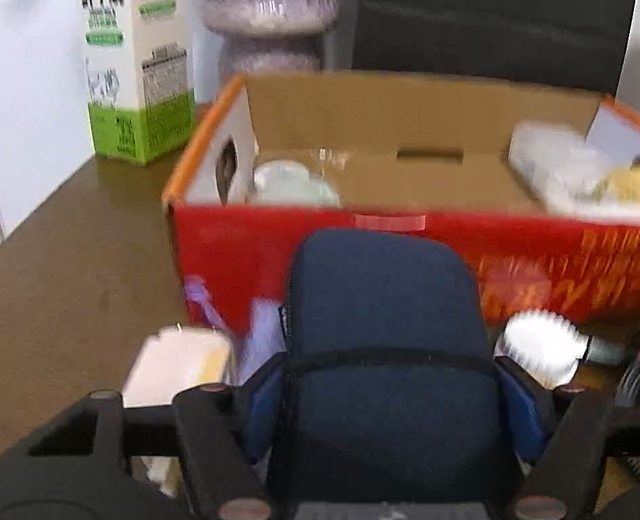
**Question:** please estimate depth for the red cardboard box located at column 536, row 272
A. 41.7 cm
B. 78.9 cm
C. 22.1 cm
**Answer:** C. 22.1 cm

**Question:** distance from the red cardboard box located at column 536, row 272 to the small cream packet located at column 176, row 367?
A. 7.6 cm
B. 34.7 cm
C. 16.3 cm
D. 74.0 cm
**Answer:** C. 16.3 cm

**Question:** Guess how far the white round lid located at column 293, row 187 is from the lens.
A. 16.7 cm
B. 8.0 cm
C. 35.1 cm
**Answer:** C. 35.1 cm

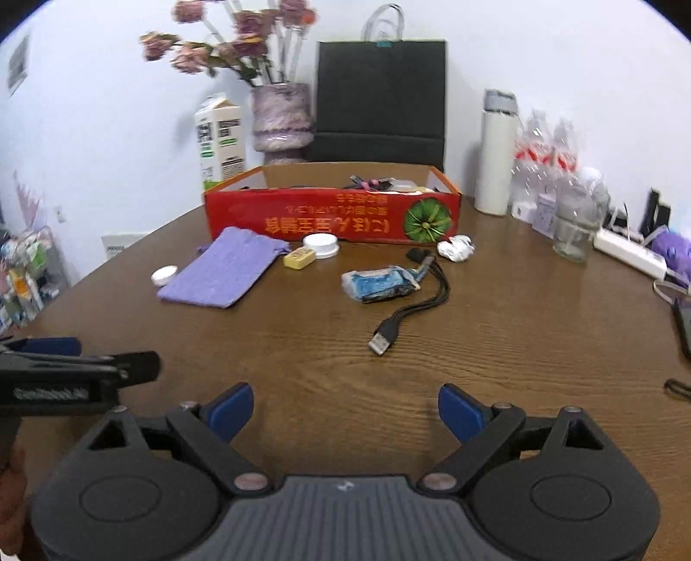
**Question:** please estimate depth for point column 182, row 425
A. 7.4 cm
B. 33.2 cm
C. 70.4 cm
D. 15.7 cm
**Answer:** A. 7.4 cm

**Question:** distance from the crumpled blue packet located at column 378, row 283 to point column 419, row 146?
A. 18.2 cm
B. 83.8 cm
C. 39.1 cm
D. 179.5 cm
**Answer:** C. 39.1 cm

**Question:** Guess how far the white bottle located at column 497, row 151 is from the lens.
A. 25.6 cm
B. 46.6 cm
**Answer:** B. 46.6 cm

